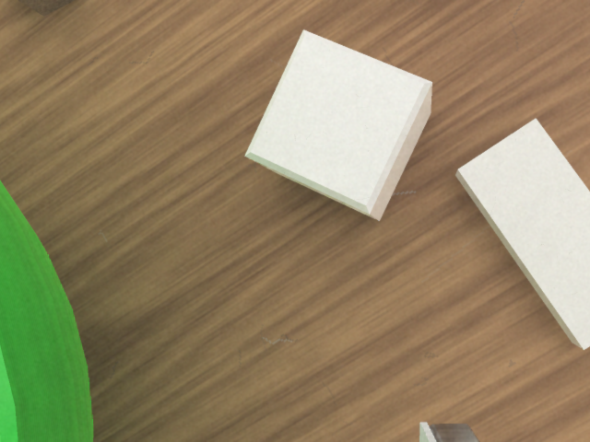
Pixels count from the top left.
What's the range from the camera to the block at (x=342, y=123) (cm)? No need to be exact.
The block at (x=342, y=123) sits about 13 cm away.
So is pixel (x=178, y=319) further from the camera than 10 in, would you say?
No
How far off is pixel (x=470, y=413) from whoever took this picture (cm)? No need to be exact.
Somewhere near 15 cm.
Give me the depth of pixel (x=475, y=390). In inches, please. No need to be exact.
It's 6 in away.
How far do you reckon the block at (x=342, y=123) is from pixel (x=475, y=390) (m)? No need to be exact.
Roughly 0.08 m.
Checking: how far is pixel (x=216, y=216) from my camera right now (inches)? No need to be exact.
7 in.
